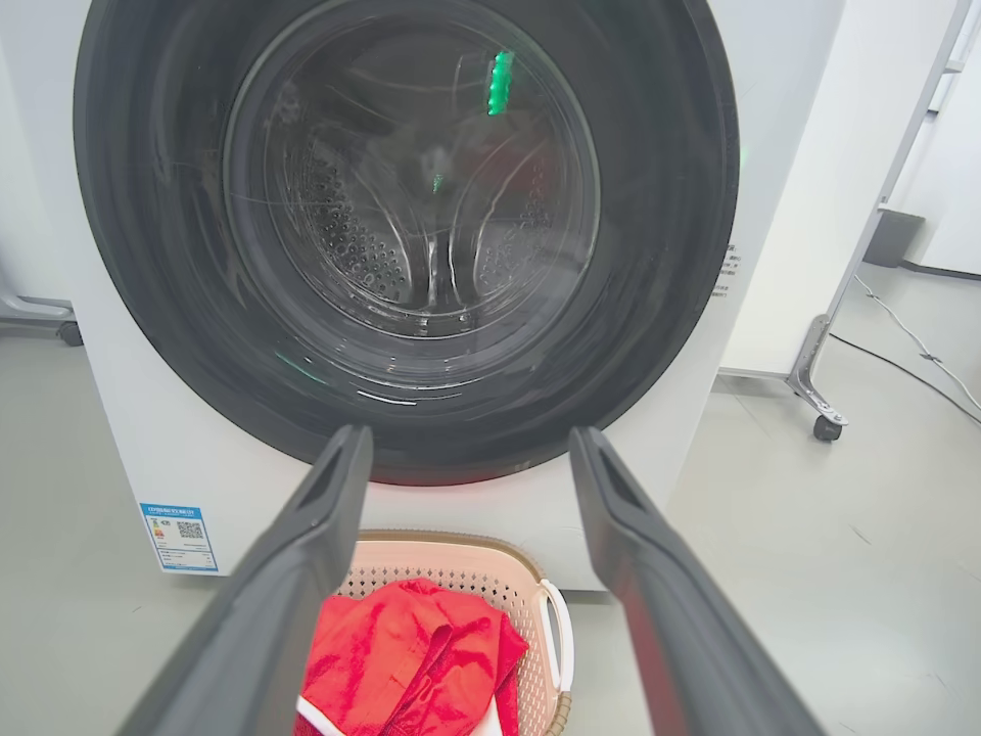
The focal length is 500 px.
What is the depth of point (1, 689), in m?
0.46
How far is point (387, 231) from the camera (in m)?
0.44
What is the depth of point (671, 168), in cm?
34.2
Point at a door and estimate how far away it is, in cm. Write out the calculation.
Pixel: (132, 255)
Edge pixels: (96, 242), (726, 242)
Apparent size = 726 − 96 = 630 px
Physical size ≈ 45.7 cm
Distance from the camera = focal length × physical size ÷ apparent size = 500 × 45.7 ÷ 630 = 36.3 cm
